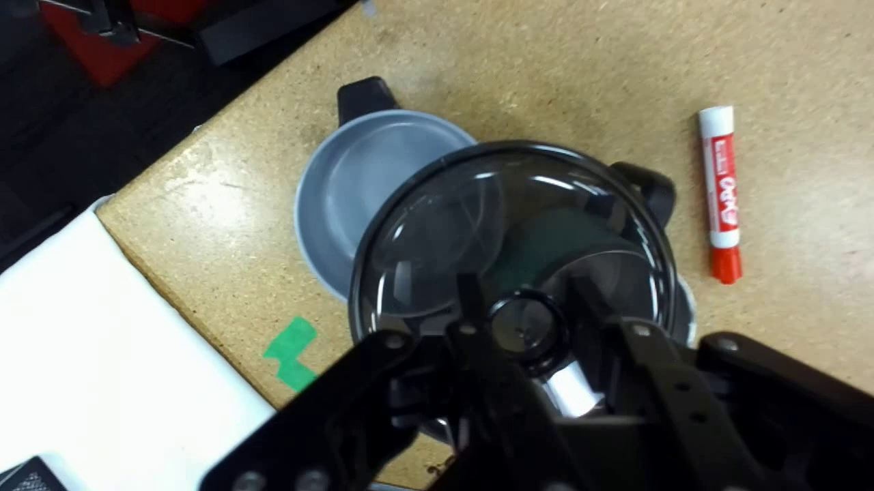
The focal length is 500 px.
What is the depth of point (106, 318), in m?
0.382
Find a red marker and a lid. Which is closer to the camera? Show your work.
Red marker: at (717, 116), depth ≈ 31.9 cm
Lid: at (517, 219), depth ≈ 18.1 cm
Comparison: 18.1 < 31.9
Closer: lid
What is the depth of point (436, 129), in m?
0.303
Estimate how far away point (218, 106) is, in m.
1.080
